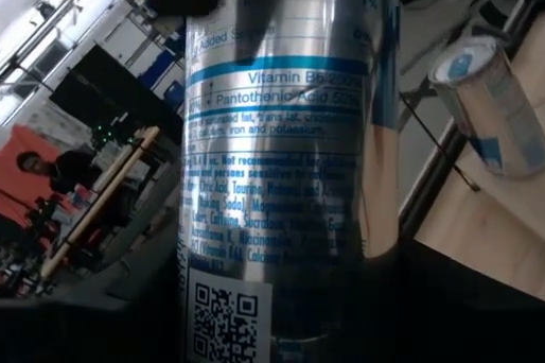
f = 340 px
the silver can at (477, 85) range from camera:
273 millimeters.
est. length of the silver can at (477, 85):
143 millimeters.
